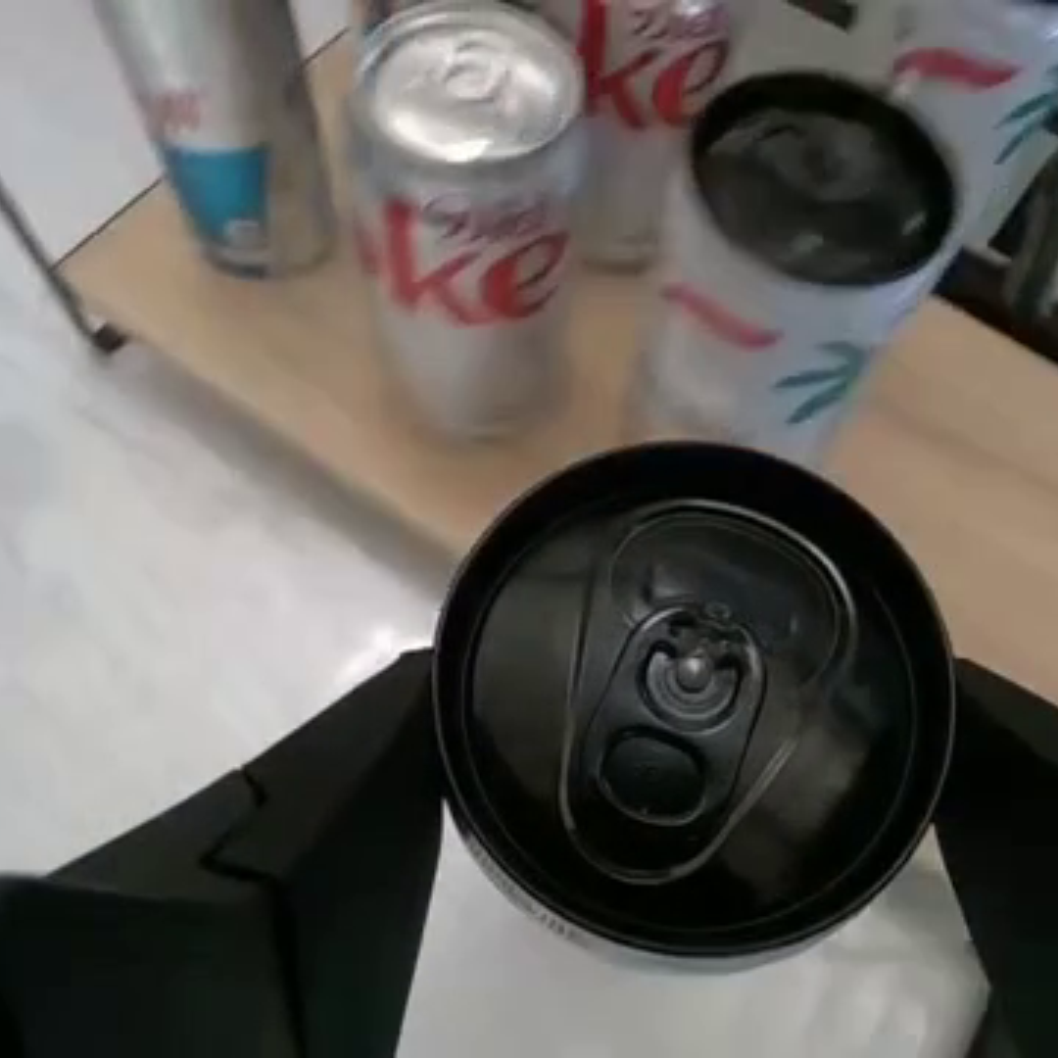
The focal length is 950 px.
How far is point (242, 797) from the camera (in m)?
0.069
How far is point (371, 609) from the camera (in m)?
0.340
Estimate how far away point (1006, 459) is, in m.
0.338
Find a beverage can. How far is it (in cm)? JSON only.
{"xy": [642, 57], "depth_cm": 27.3}
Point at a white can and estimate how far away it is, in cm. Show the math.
Pixel: (812, 204)
Edge pixels: (665, 242), (928, 290)
Apparent size = √((928 - 665)² + (290 - 242)²) = 267 px
Actual size ≈ 5.1 cm
Distance = focal length × actual size / apparent size = 950 × 5.1 / 267 = 18.1 cm
